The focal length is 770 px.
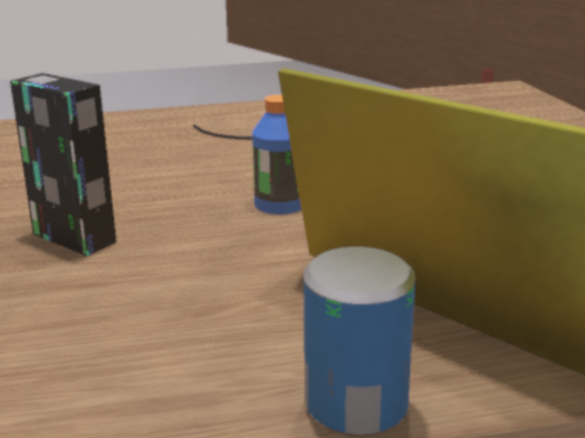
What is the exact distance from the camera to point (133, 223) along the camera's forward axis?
847 millimetres

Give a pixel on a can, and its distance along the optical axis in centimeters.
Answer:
(358, 339), 49.3 centimeters

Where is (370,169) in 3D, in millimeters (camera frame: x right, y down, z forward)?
(64, -41, 634)

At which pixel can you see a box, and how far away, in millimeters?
(64, 161), 742 millimeters

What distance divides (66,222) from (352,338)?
0.397m

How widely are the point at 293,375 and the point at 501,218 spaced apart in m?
0.195

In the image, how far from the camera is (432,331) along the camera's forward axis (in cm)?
64.6

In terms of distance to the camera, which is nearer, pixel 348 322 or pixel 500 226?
pixel 348 322

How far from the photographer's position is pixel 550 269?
559 mm

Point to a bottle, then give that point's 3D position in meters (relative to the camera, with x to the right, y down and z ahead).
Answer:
(274, 162), at (-0.020, -0.062, 0.841)

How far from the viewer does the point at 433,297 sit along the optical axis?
2.172 ft

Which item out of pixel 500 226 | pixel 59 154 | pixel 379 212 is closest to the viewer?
pixel 500 226

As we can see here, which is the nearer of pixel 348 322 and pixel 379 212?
pixel 348 322

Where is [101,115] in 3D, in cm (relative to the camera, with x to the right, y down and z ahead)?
(-18.8, -10.2, 74.4)

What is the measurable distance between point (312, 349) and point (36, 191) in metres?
0.407

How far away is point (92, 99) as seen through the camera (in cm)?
73.1

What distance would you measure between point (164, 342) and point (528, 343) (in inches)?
11.46

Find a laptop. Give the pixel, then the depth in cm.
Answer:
(503, 222), 56.6 cm

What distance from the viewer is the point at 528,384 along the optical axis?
22.86 inches

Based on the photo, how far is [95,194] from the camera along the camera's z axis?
2.504 ft

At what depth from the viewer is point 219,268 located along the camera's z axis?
0.750m
